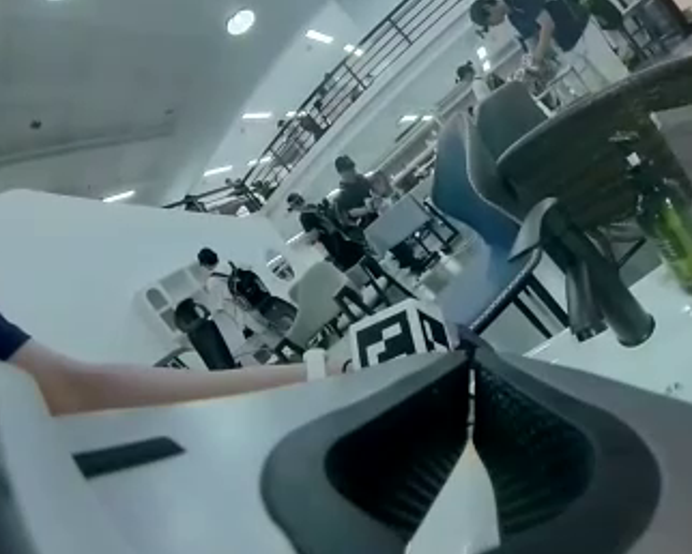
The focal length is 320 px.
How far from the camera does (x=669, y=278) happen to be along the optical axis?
233 mm

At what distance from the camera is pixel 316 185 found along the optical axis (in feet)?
18.866

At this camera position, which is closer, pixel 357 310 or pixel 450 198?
pixel 450 198

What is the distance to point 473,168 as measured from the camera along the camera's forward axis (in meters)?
0.619

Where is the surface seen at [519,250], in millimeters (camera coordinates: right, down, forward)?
(118, -15, 204)

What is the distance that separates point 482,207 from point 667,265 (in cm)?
57.8

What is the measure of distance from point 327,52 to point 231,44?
1.660 metres

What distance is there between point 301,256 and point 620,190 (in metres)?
5.043

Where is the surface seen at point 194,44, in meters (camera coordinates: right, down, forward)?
(-2.730, -3.423, 4.574)

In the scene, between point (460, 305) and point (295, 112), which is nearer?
point (460, 305)

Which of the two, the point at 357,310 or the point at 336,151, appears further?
the point at 336,151

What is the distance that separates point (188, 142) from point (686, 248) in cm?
689.8

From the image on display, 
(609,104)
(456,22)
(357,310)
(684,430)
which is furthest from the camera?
(456,22)

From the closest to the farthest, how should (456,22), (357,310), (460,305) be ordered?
1. (460,305)
2. (357,310)
3. (456,22)

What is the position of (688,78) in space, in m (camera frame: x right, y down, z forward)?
(0.456, -0.263, 0.218)

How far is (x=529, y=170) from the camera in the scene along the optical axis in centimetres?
48.6

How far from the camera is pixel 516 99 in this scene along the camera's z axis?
854mm

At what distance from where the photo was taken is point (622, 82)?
0.266 metres

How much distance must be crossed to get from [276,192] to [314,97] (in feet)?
6.010

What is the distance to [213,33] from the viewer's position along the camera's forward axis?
14.939ft

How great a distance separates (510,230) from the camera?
72.7 centimetres

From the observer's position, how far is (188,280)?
402.8 centimetres

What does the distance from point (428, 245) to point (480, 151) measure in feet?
8.977
